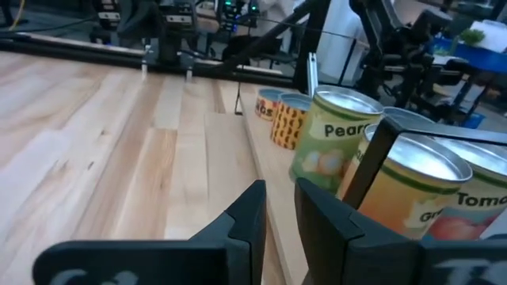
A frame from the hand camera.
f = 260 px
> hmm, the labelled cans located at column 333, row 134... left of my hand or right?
For the labelled cans located at column 333, row 134, it's right.
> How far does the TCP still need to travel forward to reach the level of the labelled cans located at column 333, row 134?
Estimated 13 centimetres.
